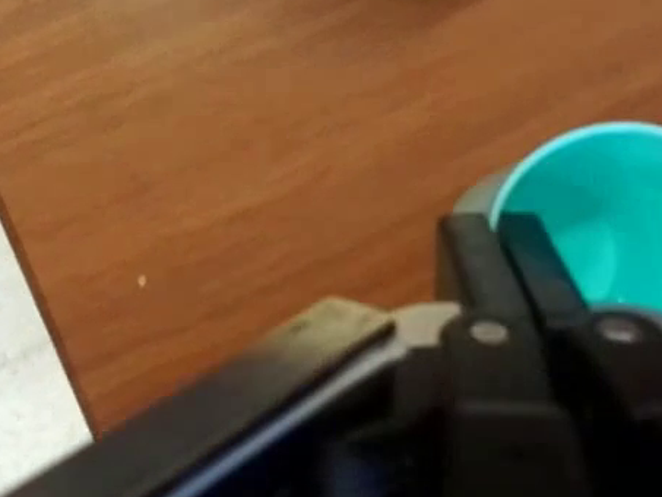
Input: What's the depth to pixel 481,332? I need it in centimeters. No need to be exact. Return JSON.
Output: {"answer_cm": 13}
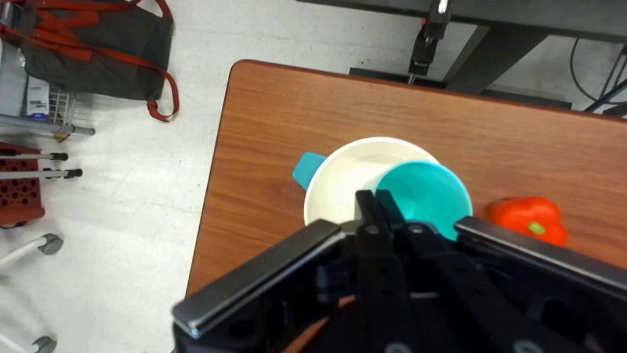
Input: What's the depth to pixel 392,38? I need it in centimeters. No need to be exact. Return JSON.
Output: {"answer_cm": 107}
